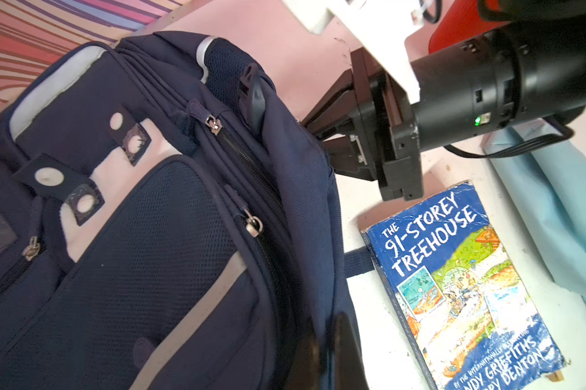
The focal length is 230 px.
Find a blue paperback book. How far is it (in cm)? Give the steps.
Position in the image: (484, 347)
Opposite edges: (405, 329), (517, 273)
Size in pixels = √((517 − 405)² + (329 − 273)²) = 125 px
Real size ≈ 13.1 cm
Distance from the camera = focal length × real size / size in pixels = 230 × 13.1 / 125 = 24.1 cm
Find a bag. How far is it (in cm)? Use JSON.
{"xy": [164, 250], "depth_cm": 14.2}
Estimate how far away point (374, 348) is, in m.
0.247
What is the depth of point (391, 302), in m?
0.255
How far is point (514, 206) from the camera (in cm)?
30.1
